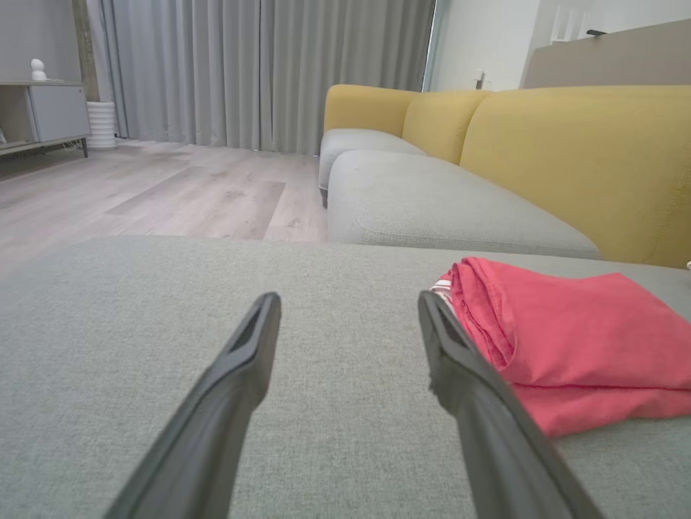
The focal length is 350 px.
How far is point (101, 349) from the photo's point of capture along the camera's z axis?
0.808ft

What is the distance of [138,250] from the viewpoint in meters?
0.416

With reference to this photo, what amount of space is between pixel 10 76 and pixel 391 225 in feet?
9.382

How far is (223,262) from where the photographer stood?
1.289 ft

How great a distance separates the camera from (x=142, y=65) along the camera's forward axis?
127.86 inches

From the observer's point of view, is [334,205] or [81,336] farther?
[334,205]

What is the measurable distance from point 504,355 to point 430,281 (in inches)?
6.09

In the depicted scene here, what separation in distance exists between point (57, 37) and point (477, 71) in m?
2.980

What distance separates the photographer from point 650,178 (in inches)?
26.96

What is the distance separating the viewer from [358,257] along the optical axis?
1.424 feet

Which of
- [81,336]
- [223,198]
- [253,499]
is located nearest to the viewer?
[253,499]

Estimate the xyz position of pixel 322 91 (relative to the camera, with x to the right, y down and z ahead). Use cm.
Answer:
(-22.6, -161.5, 342.6)

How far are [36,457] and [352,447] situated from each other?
168mm

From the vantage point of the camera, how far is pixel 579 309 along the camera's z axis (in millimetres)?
272

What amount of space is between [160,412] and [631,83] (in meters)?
1.517

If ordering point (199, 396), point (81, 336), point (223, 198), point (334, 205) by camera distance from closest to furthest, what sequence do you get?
point (199, 396) < point (81, 336) < point (334, 205) < point (223, 198)

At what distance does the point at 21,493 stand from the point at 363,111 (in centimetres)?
287.9

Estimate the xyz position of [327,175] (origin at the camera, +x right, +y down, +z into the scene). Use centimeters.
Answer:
(-9.4, -44.3, 187.6)

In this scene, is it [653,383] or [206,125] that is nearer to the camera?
[653,383]

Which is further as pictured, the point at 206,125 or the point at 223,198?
the point at 206,125

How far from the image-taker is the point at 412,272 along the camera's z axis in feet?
1.305

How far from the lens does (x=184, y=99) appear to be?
338.1cm

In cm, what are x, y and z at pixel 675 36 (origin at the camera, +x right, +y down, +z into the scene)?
(93.4, -63.3, 95.7)
